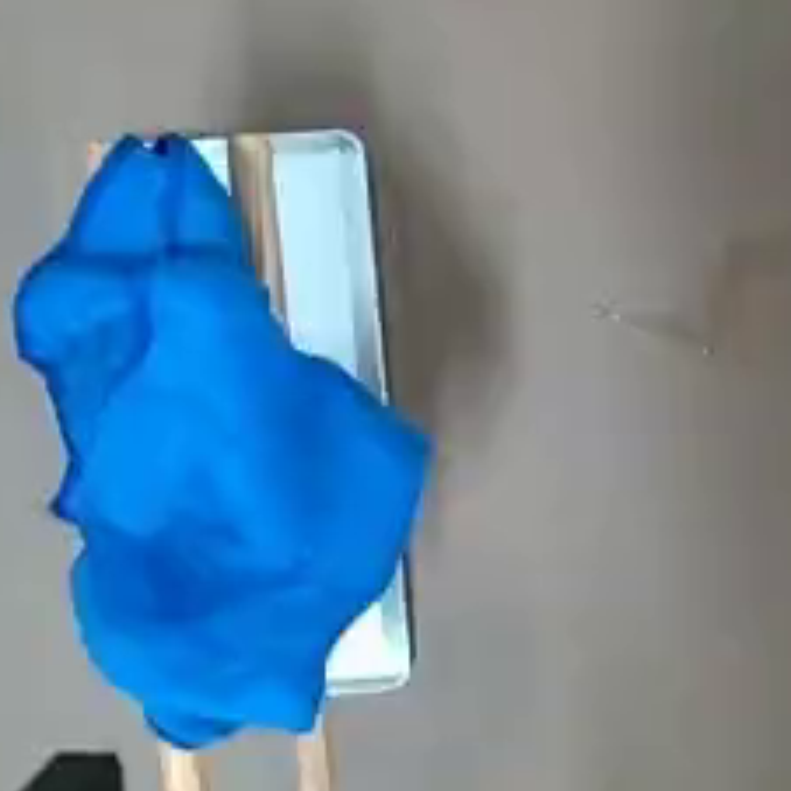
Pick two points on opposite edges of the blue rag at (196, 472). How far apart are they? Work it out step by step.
Real size: about 15.3 cm
Opposite edges: (34, 267), (332, 643)
Apparent size = sqrt((332 - 34)^2 + (643 - 267)^2) = 480 px
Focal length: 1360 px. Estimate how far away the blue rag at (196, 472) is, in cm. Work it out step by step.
Depth = focal length * real size / apparent size = 1360 * 15.3 / 480 = 43.4 cm
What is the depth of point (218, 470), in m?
0.418
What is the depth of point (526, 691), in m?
0.601
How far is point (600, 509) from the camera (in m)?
0.590
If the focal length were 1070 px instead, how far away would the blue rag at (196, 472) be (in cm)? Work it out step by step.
Depth = focal length * real size / apparent size = 1070 * 15.3 / 480 = 34.1 cm
